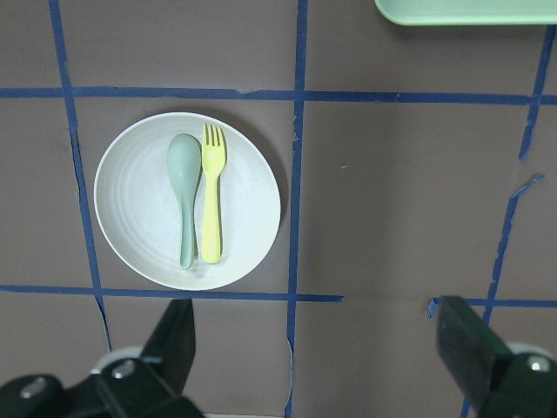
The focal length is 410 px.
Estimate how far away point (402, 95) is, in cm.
40.8
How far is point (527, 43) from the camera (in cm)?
38.9
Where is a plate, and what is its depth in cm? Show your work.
Position in the image: (136, 205)
Opposite edges: (94, 201), (278, 201)
Apparent size = 278 - 94 = 184 px
Real size ≈ 19.4 cm
Distance = focal length × real size / apparent size = 410 × 19.4 / 184 = 43.2 cm
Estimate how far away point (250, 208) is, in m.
0.45
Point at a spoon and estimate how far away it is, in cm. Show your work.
Position in the image: (184, 154)
Opposite edges: (184, 134), (184, 268)
Apparent size = 268 - 134 = 134 px
Real size ≈ 14.9 cm
Distance = focal length × real size / apparent size = 410 × 14.9 / 134 = 45.6 cm
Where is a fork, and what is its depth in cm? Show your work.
Position in the image: (213, 148)
Opposite edges: (213, 262), (214, 125)
Apparent size = √((214 - 213)² + (262 - 125)²) = 137 px
Real size ≈ 15.2 cm
Distance = focal length × real size / apparent size = 410 × 15.2 / 137 = 45.5 cm
